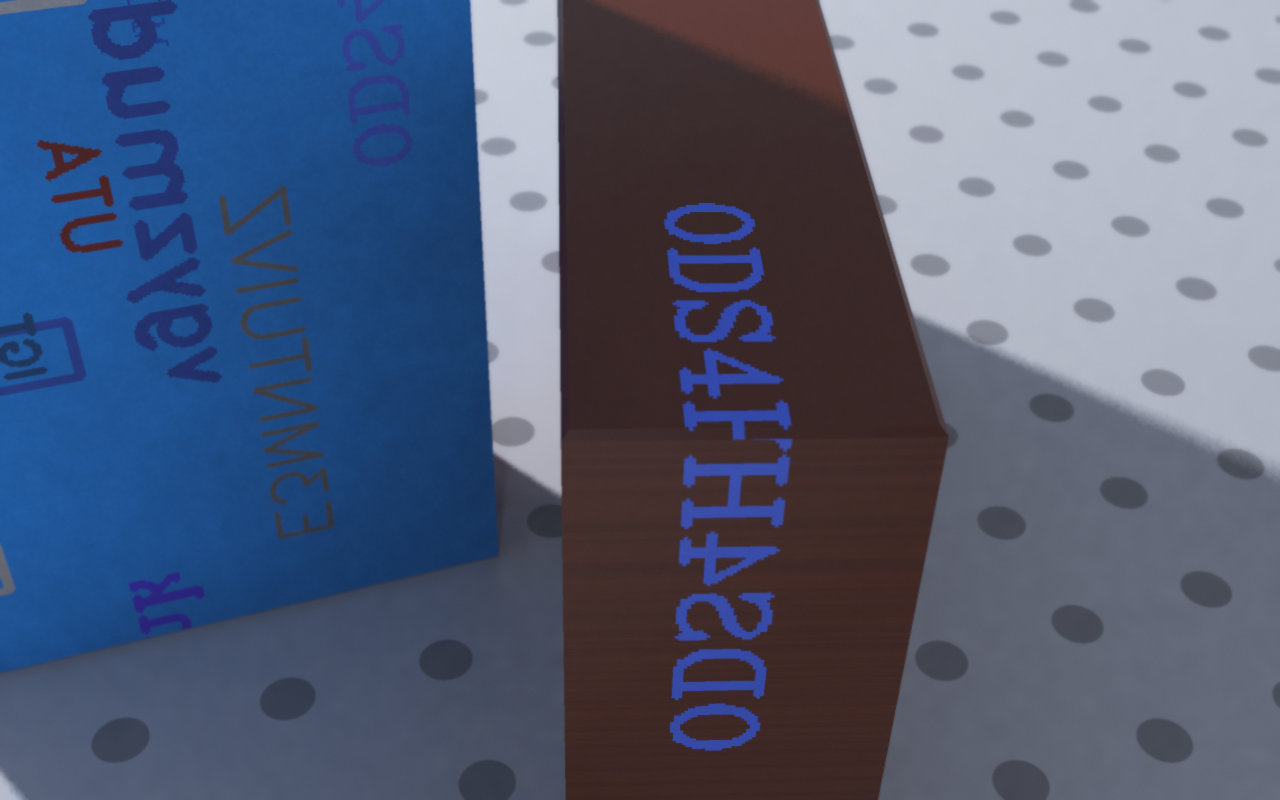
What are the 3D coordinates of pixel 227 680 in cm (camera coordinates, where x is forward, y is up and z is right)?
(24.4, -4.4, -6.4)

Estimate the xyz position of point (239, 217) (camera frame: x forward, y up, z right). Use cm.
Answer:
(20.8, 2.4, -5.3)

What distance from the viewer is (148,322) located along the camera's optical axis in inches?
8.41

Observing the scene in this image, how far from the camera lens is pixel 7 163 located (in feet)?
0.63

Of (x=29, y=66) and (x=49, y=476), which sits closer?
(x=29, y=66)

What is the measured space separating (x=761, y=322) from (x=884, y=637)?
0.117ft

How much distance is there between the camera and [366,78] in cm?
20.2

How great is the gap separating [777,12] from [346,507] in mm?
101

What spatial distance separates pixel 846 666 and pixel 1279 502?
0.15 m

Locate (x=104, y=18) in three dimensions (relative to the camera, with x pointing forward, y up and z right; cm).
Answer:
(18.6, 4.5, -6.3)

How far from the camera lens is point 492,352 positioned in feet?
1.01

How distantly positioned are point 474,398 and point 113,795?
0.08 metres

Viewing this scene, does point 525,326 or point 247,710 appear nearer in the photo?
point 247,710

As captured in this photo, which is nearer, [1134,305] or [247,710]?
[247,710]

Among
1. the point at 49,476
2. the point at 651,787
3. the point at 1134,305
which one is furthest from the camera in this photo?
the point at 1134,305

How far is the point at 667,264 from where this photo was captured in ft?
0.54

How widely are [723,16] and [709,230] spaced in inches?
2.04

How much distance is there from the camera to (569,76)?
19.6cm

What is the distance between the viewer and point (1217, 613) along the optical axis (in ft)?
0.85

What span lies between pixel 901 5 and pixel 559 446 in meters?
0.20

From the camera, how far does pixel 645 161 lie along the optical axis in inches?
7.12

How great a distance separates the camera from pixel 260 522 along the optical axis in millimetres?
242

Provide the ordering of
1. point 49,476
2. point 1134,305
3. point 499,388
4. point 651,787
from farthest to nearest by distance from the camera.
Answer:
point 1134,305 > point 499,388 > point 49,476 > point 651,787
